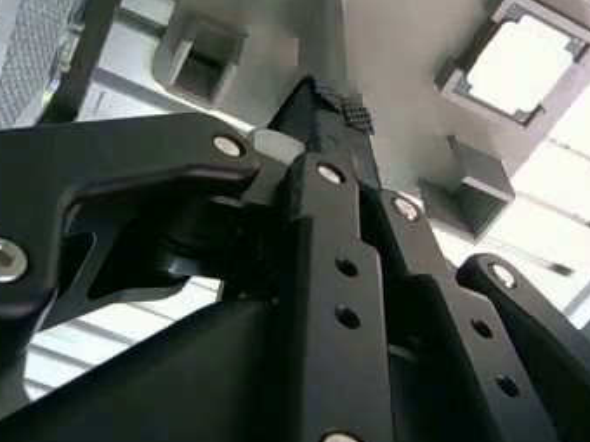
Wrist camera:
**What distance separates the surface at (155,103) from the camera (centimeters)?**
39.2 centimeters

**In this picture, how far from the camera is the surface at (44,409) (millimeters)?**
66 millimeters

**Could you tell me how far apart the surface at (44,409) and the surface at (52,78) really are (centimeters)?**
30.2 centimeters

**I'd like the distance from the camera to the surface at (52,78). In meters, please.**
0.337 meters

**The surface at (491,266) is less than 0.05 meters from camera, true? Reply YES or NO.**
NO

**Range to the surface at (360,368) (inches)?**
3.2 inches

